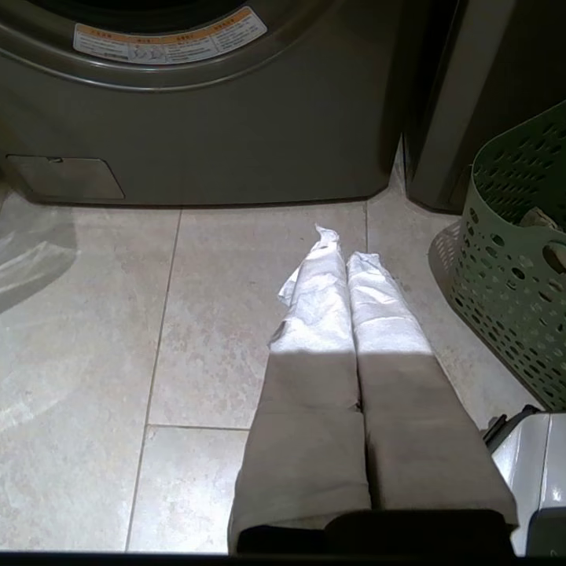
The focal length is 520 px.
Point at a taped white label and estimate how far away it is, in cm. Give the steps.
Position in the image: (229, 34)
Edge pixels: (75, 49), (266, 29)
Size in the image = √((266 − 75)² + (49 − 29)²) = 192 px
Actual size ≈ 23.4 cm
Depth = focal length × actual size ÷ size in the image = 520 × 23.4 ÷ 192 = 63.4 cm
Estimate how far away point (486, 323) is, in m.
0.744
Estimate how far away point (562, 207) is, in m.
0.795
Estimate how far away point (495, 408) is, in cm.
77.6
